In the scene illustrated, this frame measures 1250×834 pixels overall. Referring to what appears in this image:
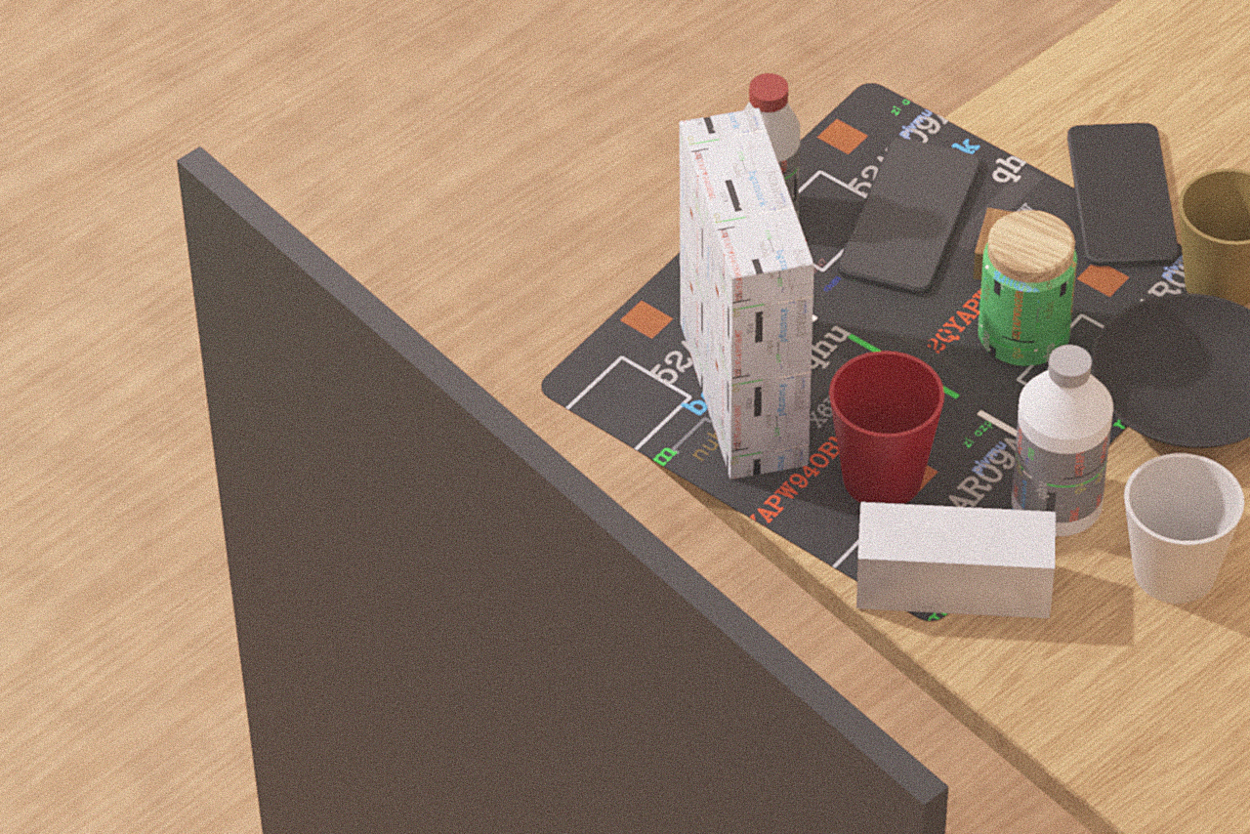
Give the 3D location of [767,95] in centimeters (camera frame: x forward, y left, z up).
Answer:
(333.2, -10.8, 24.5)

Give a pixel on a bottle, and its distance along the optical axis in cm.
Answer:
[1062,442], 314.8 cm

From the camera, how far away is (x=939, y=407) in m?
3.184

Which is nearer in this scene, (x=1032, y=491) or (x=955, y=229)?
(x=1032, y=491)

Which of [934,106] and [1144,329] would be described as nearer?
[1144,329]

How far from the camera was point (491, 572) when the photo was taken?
111.85 inches

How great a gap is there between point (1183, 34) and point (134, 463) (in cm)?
117.1

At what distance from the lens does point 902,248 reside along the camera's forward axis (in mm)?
3409

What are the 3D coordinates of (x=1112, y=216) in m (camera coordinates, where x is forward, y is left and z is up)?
(3.429, -0.382, 0.157)

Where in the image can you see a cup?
[1217, 234]

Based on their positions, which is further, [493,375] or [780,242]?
[493,375]

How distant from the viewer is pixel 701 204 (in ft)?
10.414

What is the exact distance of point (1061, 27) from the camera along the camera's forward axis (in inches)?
180.25

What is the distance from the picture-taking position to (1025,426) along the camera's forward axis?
10.371 ft

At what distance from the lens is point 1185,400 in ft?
10.849

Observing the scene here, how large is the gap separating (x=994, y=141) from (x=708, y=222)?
0.422m

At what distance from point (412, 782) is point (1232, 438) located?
66.4cm

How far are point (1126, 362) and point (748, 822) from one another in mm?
725

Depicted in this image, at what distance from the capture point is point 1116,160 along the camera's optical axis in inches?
136.59
